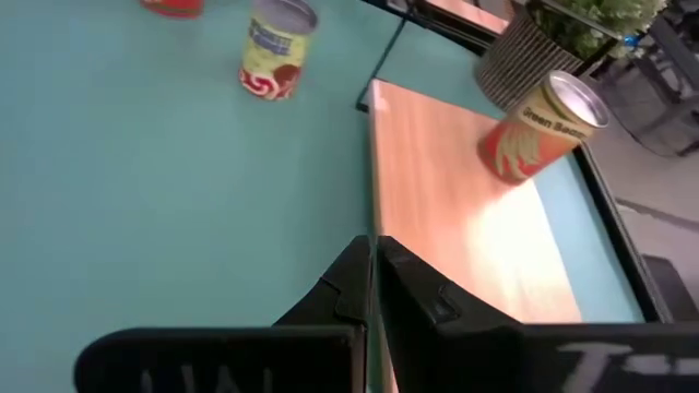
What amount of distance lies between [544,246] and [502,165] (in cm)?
8.9

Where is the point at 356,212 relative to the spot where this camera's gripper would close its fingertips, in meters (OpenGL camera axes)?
(-0.003, 0.002, -0.227)

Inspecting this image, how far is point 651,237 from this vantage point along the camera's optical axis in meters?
1.862

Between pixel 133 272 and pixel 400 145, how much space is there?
0.244 meters

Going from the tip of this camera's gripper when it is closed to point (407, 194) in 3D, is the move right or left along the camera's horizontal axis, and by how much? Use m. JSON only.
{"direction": "right", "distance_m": 0.042}

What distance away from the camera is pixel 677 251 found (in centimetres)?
187.8

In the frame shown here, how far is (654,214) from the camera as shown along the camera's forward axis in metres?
1.992

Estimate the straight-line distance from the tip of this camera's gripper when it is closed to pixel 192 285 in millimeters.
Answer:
191

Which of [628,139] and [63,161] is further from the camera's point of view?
[628,139]

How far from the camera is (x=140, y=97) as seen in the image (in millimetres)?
312

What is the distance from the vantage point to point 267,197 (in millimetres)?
309

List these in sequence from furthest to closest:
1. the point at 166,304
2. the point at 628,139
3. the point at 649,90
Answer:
the point at 649,90, the point at 628,139, the point at 166,304

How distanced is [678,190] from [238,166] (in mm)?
2931

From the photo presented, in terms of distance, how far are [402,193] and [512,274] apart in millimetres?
121

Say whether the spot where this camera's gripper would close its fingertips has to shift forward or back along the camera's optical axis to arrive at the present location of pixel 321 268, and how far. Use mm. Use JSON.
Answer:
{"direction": "forward", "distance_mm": 185}

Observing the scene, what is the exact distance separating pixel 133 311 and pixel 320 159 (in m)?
0.199

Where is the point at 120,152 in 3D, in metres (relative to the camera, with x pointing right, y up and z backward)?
(-0.179, 0.033, -0.280)

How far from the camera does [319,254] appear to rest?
299 millimetres

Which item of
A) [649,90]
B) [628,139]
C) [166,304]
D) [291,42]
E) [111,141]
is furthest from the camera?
[649,90]

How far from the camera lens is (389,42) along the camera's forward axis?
512mm

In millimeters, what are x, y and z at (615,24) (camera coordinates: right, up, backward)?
(308, 195, -407)

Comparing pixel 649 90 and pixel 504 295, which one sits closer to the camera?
pixel 504 295

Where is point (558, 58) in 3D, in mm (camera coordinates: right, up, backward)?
(269, 174, -453)

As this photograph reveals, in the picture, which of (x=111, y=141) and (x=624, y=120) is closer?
(x=111, y=141)

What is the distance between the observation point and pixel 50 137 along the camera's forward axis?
0.265 m

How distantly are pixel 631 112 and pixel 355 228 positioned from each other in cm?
321.8

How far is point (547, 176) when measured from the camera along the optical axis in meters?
0.493
